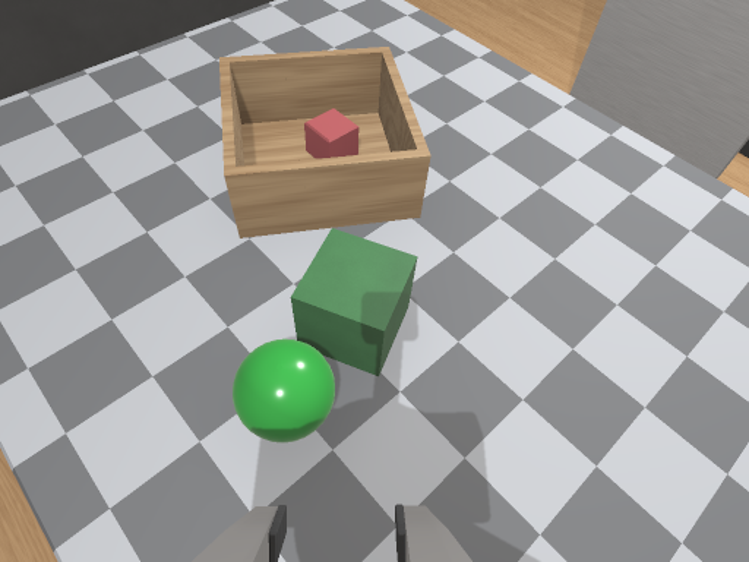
What planar move lines the claw up with the spot at pixel (x=455, y=111), no forward motion (m)? Roughly is fine. Number only. Count right and down as positive.
=> (0.09, -0.20)
Gripper needs to face the block near (x=331, y=136). What's the shift across and up/down (m)? Roughly is fine. Number only. Positive means right and down.
=> (-0.03, -0.16)
Determine the left-right offset of the ball from the fingertips. (in m) Roughly is fine. Number only. Count right as positive.
=> -0.04
You're trying to reach the bin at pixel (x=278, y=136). Move left or right?
=> left
Need the left-right offset of the spot at pixel (x=264, y=73) wrt the fingertips. (in m) Roughly is fine. Number only. Positive means right.
=> -0.08
